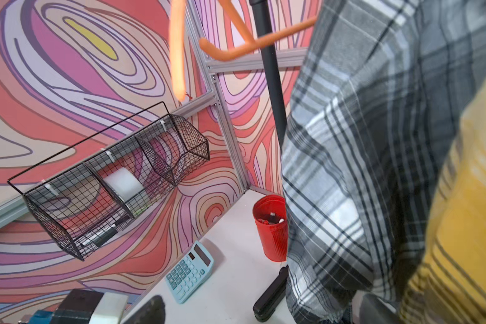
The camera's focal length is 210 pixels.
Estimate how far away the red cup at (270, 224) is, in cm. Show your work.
Actual size ≈ 18.1 cm
Opposite edges: (267, 196), (276, 261)
Size in the image = √((276 - 267)² + (261 - 196)²) = 66 px
Distance from the camera = focal length × actual size / size in the image = 210 × 18.1 / 66 = 57.6 cm
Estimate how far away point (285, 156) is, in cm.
16.7
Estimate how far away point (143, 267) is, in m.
0.683
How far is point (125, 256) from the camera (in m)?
0.634
